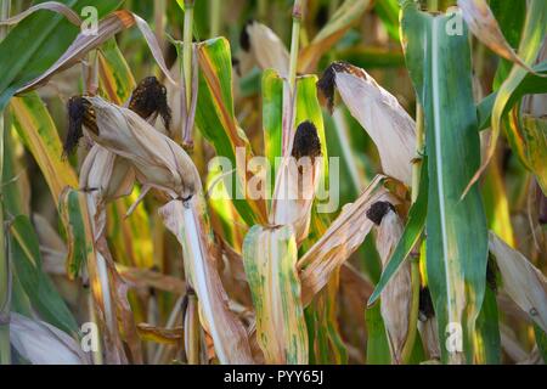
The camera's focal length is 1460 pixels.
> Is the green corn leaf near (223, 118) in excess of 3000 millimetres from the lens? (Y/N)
N
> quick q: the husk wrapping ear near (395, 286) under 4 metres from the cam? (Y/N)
Y
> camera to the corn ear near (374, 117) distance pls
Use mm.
1926 millimetres
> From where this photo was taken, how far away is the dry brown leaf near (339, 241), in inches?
75.8 inches
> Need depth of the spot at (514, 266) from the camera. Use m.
1.916 metres
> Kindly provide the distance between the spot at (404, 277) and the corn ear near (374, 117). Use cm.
21.5 centimetres
